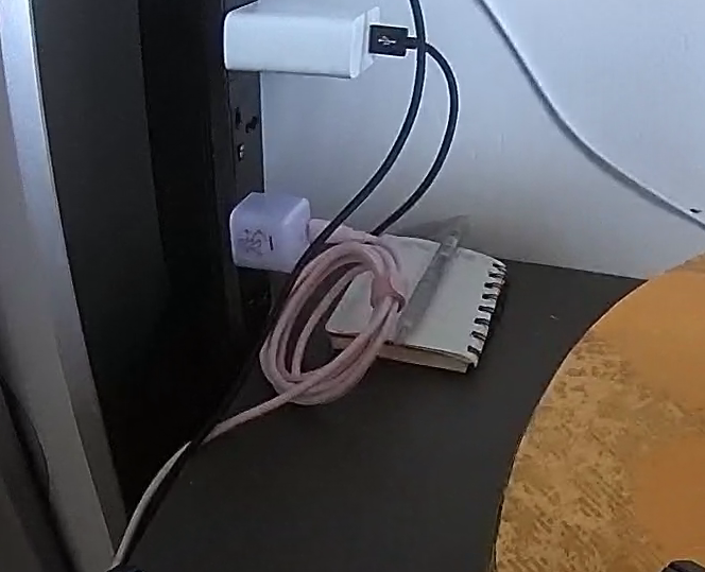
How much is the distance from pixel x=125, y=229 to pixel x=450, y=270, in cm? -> roughly 18 cm
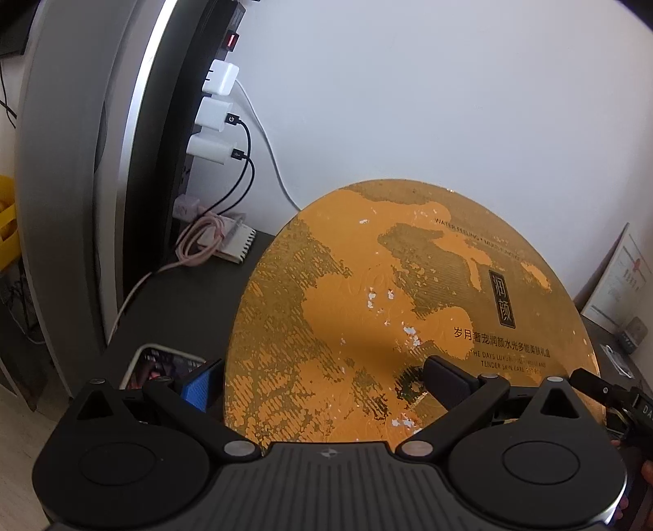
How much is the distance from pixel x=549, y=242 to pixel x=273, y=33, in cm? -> roughly 74 cm
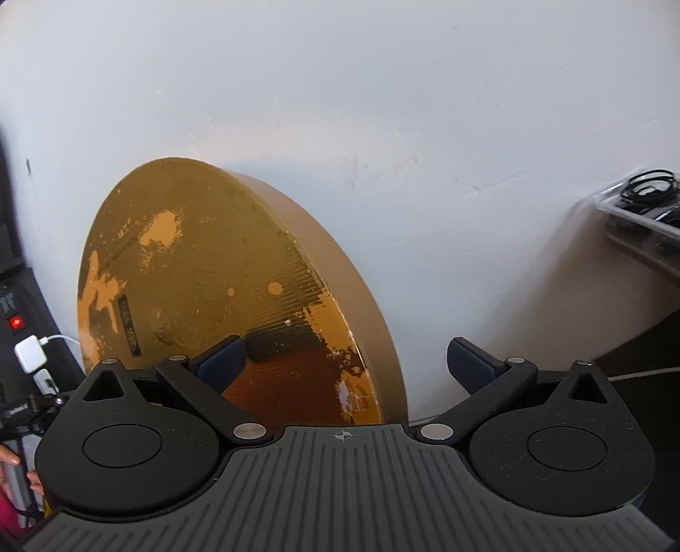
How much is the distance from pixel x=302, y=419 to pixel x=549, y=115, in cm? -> roughly 26 cm
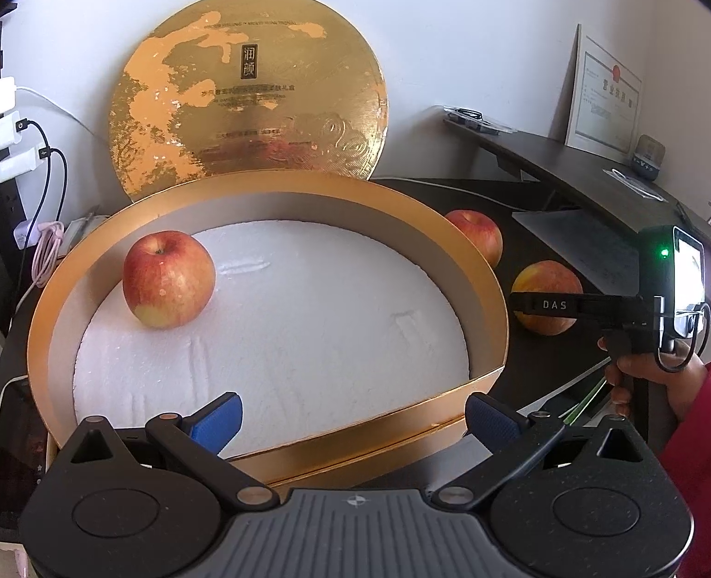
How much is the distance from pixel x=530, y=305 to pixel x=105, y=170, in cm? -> roughly 59 cm
